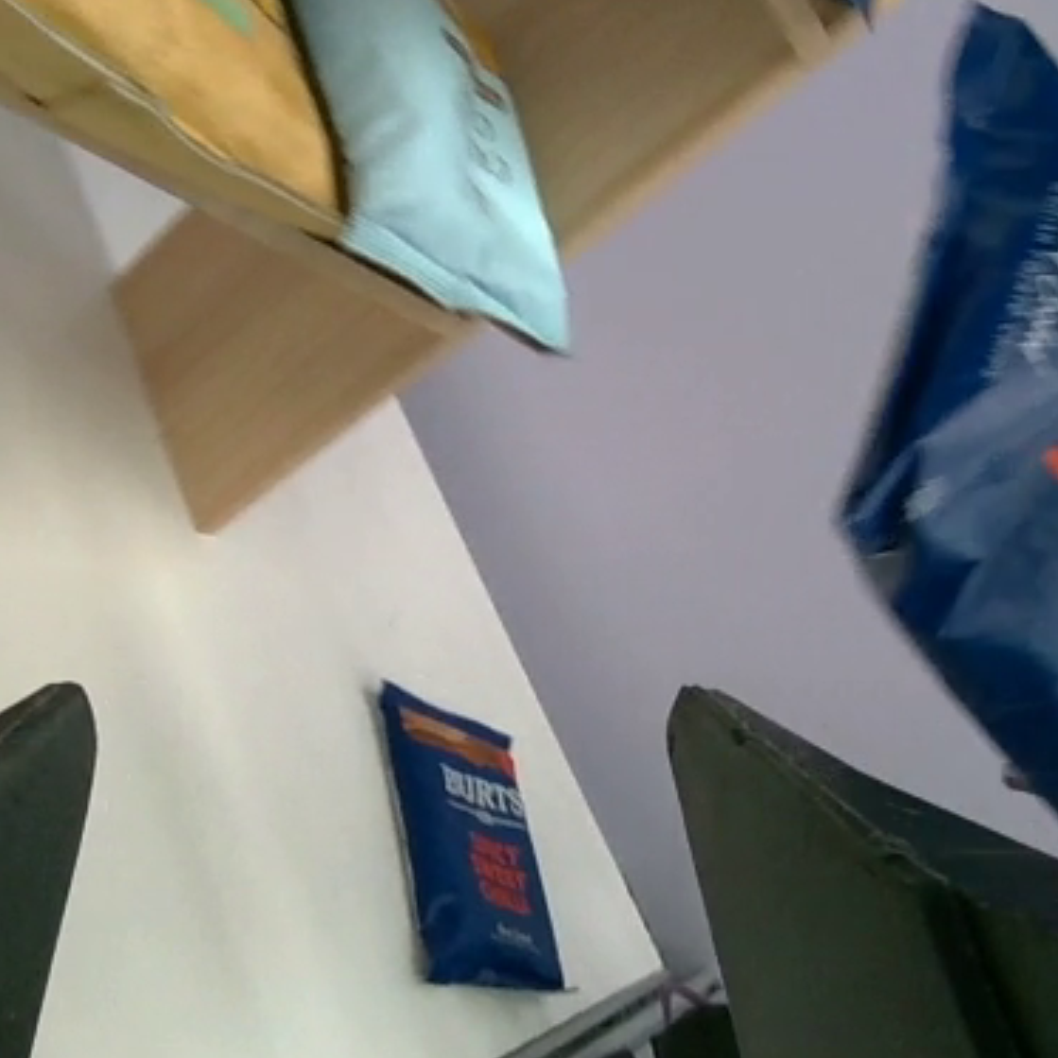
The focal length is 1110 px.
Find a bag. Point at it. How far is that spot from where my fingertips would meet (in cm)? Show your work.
Where the fingertips would meet: at (390, 724), depth ≈ 14.9 cm
Bag: at (1045, 463), depth ≈ 20.7 cm
Forward = object depth − fingertip depth = 20.7 − 14.9 = 5.8 cm
Right of the fingertips ≈ 12.3 cm
Down from the fingertips ≈ -4.1 cm
Total distance = √(forward² + right² + down²) = √(5.8² + 12.3² + (-4.1)²) = 14.2 cm
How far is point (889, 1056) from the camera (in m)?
0.089
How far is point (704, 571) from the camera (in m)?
0.943
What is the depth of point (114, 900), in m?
0.485
